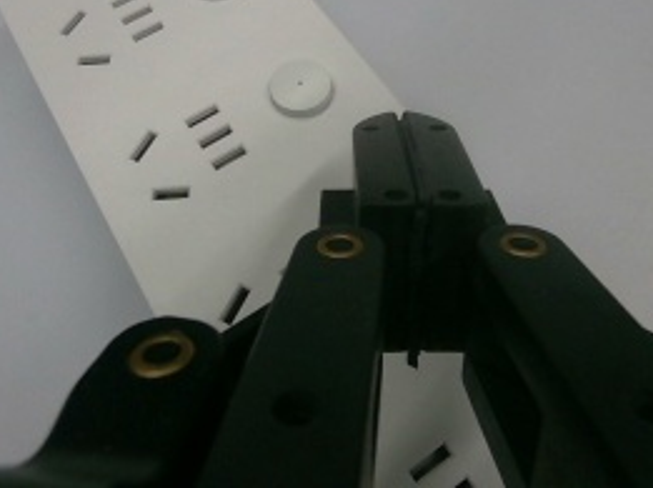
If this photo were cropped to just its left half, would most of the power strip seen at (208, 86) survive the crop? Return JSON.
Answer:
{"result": "yes"}
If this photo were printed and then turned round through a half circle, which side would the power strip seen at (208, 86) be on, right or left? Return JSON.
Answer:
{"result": "right"}
